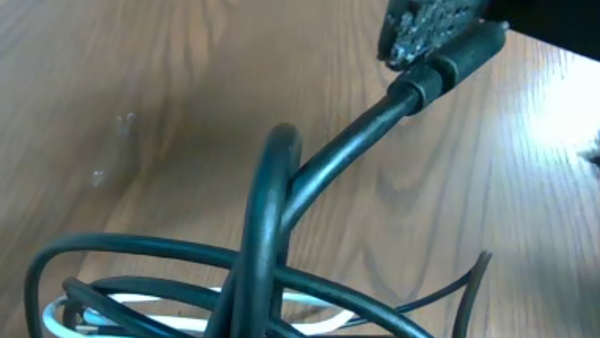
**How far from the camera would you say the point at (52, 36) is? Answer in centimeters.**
49.5 centimeters

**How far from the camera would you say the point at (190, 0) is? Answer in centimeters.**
56.2 centimeters

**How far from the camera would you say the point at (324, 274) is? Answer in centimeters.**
38.9 centimeters

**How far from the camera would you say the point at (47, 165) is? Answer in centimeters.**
40.3 centimeters

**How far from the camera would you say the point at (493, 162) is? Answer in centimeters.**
48.7 centimeters

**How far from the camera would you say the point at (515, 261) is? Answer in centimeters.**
42.6 centimeters

